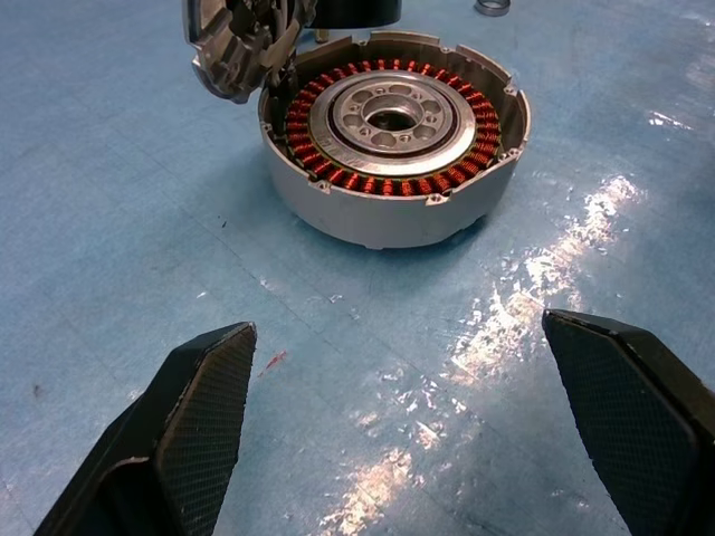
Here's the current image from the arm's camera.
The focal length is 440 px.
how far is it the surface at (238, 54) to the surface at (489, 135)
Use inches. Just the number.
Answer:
3.3
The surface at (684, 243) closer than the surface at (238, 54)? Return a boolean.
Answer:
False
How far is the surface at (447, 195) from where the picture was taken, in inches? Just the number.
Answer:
5.1
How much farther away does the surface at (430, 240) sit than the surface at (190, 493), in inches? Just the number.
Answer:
2.8
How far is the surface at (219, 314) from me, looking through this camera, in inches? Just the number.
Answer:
5.5
